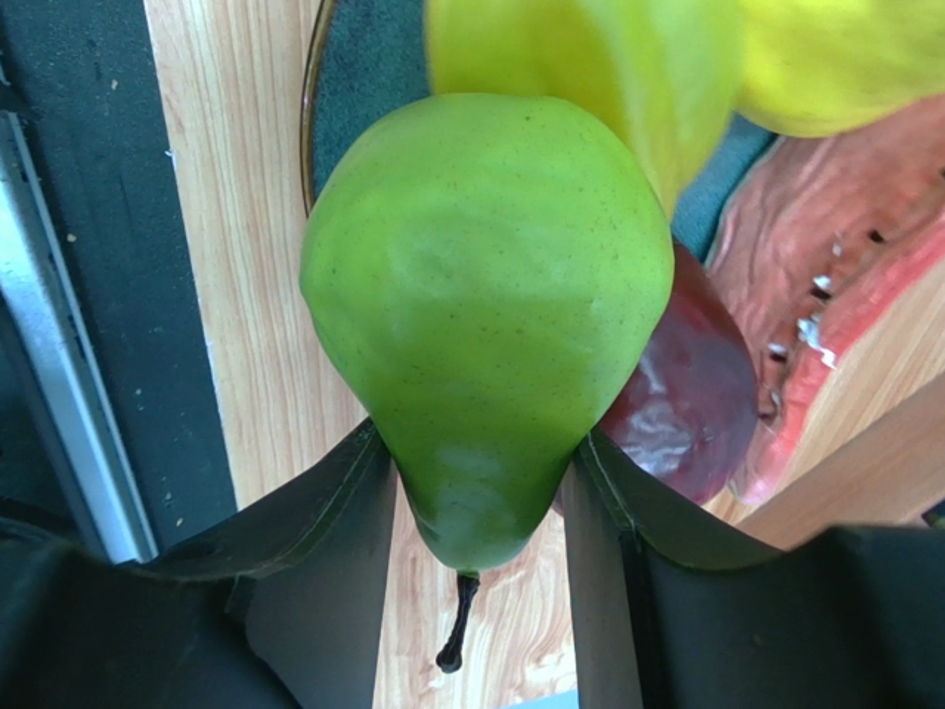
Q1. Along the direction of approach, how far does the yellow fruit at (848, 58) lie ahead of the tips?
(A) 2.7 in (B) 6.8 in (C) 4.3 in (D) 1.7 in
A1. D

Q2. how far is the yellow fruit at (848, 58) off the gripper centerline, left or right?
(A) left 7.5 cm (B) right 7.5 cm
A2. B

